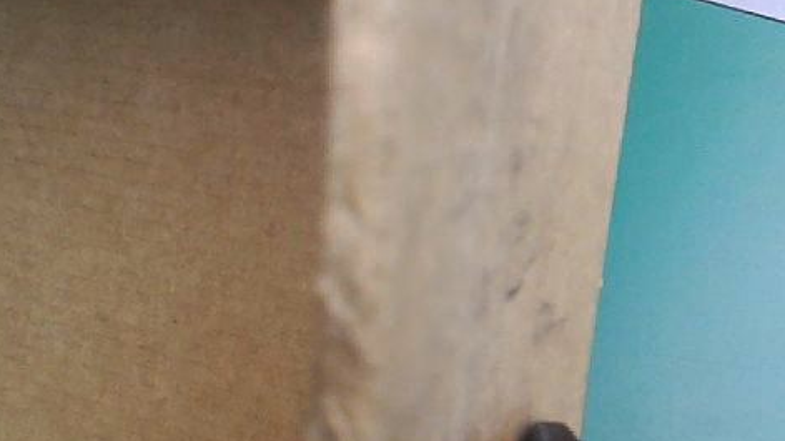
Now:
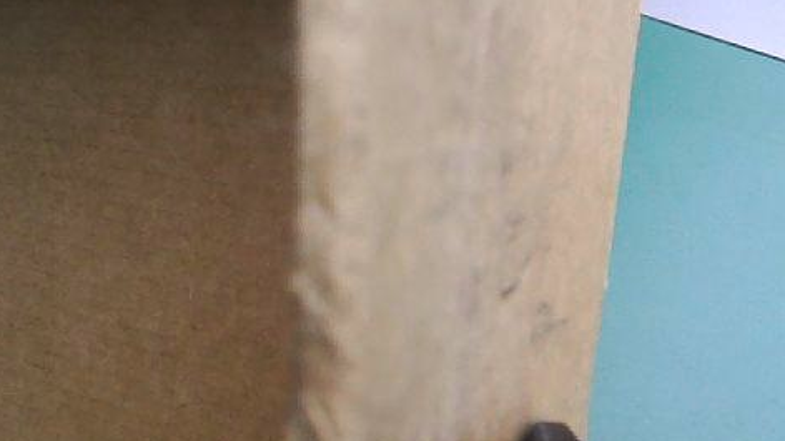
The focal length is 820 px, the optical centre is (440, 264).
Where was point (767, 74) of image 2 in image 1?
[774, 37]
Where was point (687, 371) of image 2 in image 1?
[678, 308]
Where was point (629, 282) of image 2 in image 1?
[630, 229]
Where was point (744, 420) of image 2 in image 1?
[728, 350]
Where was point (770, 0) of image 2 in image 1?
out of view
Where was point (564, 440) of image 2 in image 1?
on the gripper
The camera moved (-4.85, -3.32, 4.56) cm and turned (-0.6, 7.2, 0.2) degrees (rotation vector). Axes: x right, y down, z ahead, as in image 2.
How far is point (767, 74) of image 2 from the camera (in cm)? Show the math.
Match in image 1: (774, 37)
Lens distortion: small
Corrected for the turn = (774, 37) rotated by (0.6, -7.2, -0.2) degrees = (659, 36)
Parallax in x = 659 − 767 = -108 px
Pixels from centre = 659 − 440 = 219 px
Depth = (focal length × move right − pixels from centre × move ahead) / parallax = (820 × (-4.85) − 219 × 4.56) / (-108) = (-3977 − 998.64) / (-108) = -4975.64 / (-108) = 46.1 cm
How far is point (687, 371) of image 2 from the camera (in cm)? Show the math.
Match in image 1: (678, 308)
Lens distortion: small
Corrected for the turn = (678, 308) rotated by (0.6, -7.2, -0.2) degrees = (570, 298)
Parallax in x = 570 − 687 = -117 px
Pixels from centre = 570 − 440 = 130 px
Depth = (focal length × move right − pixels from centre × move ahead) / parallax = (820 × (-4.85) − 130 × 4.56) / (-117) = (-3977 − 592.8) / (-117) = -4569.8 / (-117) = 39.1 cm
